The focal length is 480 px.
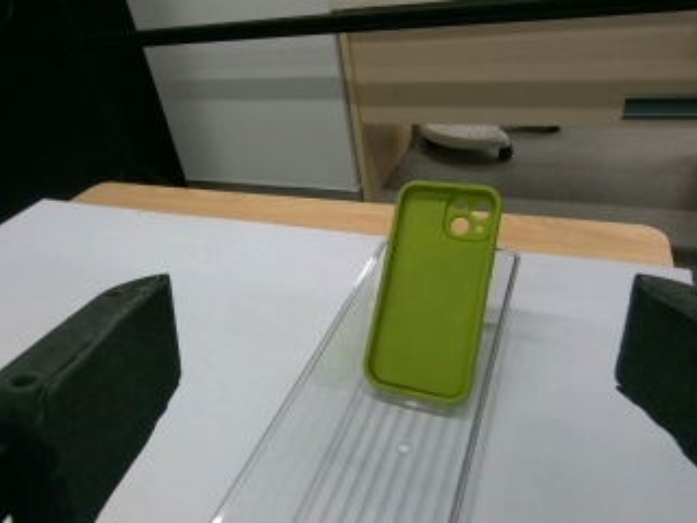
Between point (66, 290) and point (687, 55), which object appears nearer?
point (66, 290)

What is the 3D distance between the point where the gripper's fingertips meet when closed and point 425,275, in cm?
23.1

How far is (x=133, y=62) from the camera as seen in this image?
1473 mm

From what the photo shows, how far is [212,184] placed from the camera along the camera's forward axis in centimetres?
200.0

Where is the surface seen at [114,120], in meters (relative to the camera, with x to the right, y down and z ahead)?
(-0.764, -0.460, 1.548)

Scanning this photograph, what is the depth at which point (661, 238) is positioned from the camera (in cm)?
45.8

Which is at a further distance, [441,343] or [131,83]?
[131,83]

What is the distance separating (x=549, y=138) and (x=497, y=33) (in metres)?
0.924

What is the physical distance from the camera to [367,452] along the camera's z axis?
29.8cm

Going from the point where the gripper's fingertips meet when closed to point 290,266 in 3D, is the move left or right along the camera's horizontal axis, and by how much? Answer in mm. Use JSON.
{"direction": "left", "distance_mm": 68}

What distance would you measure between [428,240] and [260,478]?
7.63 inches

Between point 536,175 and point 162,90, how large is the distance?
1465mm

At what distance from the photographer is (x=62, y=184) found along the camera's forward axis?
1479mm

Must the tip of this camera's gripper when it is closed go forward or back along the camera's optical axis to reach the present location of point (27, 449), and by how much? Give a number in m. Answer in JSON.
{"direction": "back", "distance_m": 0.054}

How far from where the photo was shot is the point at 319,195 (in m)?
1.819

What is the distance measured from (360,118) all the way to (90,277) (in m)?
1.228

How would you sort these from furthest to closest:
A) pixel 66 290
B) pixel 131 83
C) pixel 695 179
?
1. pixel 695 179
2. pixel 131 83
3. pixel 66 290

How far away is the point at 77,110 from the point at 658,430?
165.2 centimetres

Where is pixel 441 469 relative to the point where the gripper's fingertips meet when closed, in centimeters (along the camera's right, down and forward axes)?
(4.5, 11.8, 16.9)

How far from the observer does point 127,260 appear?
53.2cm

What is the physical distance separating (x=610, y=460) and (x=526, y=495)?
5.6 cm

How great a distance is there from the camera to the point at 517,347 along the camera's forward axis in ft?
1.146

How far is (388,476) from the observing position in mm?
283

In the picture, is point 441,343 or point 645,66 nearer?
point 441,343

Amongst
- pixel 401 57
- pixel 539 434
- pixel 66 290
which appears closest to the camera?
pixel 539 434

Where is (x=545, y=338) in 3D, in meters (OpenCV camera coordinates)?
(0.148, 0.058, 0.352)

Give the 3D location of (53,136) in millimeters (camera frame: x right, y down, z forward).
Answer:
(-886, -377, 1421)
